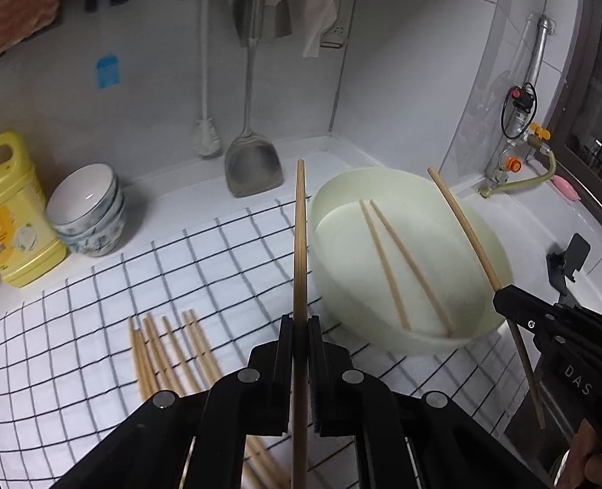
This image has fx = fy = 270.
**Is it the surface at 296,124 or the surface at 238,241 that's farther from the camera?**
The surface at 296,124.

**Is it the surface at 275,297 or the surface at 268,59 that's farther from the camera?**
The surface at 268,59.

**Is the surface at 401,39 at less than 200mm from the camera?**
No.

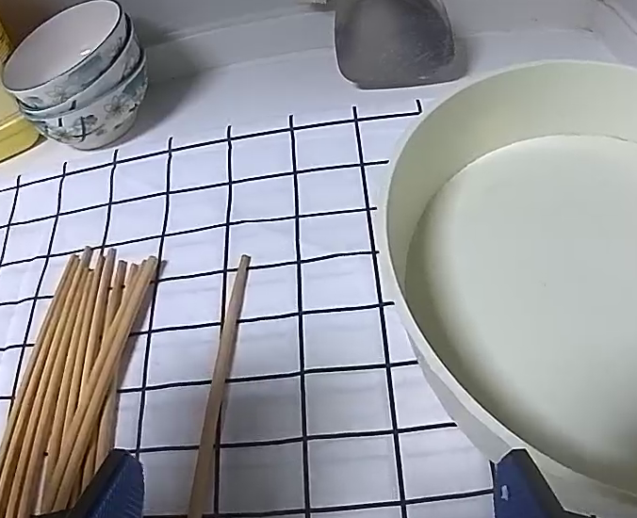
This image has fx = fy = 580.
**Is it the surface at 392,514 or the surface at 305,313 that's farther from the camera?**
The surface at 305,313.

**Is it the surface at 507,399 or the surface at 24,213 that's farther from the camera?**
The surface at 24,213.

**Is the surface at 277,60 at less than 300mm from the camera?**
No.

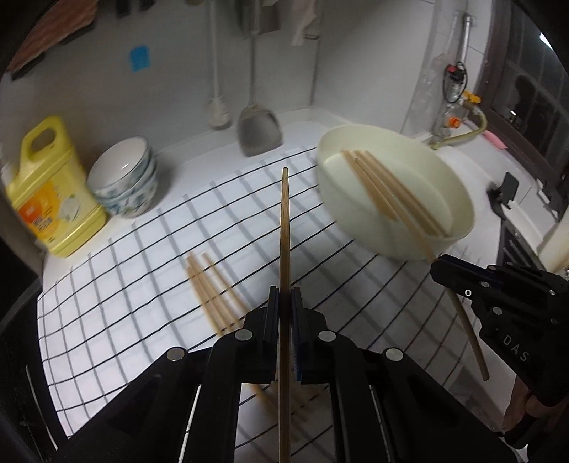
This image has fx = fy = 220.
**Is it the surface at 299,422 or the surface at 230,188 that's farther from the camera?**
The surface at 230,188.

**Is it the surface at 239,375 or the surface at 412,117 that's farther from the camera?**
The surface at 412,117.

**Is the surface at 118,336 at less than 130mm from the camera?**
No.

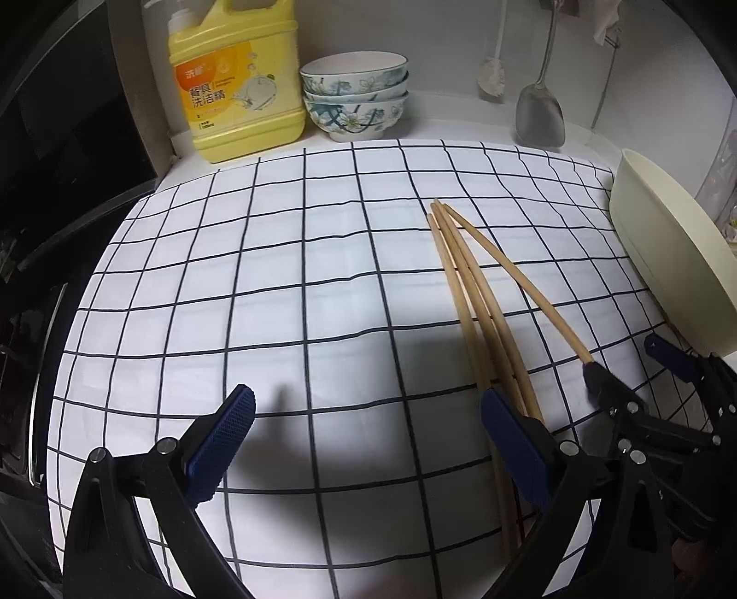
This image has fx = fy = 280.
**Is it the surface at 551,393 or the surface at 555,198 that's farther from the camera?**
The surface at 555,198.

**Is it the surface at 213,205 or the surface at 535,278 that's farther from the camera?**
The surface at 213,205.

**Is the surface at 488,368 at less than 80mm from the camera?**
No.

